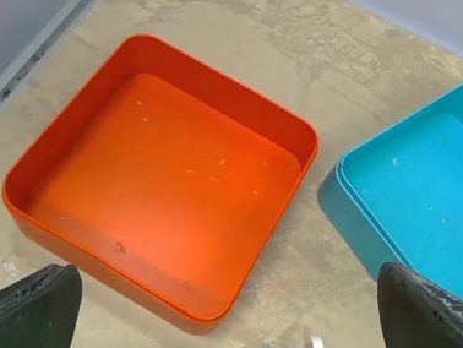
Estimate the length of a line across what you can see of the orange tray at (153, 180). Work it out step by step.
Real size ≈ 19.5 cm
Edges: (97, 279), (216, 71)
Size in pixels = √((216 − 97)² + (279 − 71)²) = 240 px
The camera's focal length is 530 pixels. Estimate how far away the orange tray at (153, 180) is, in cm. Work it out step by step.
Depth = focal length × real size / size in pixels = 530 × 19.5 / 240 = 43.1 cm
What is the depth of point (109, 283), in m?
0.402
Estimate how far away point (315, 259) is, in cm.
44.6
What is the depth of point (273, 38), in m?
0.535
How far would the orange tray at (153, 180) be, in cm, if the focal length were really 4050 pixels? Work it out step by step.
Depth = focal length × real size / size in pixels = 4050 × 19.5 / 240 = 329.1 cm
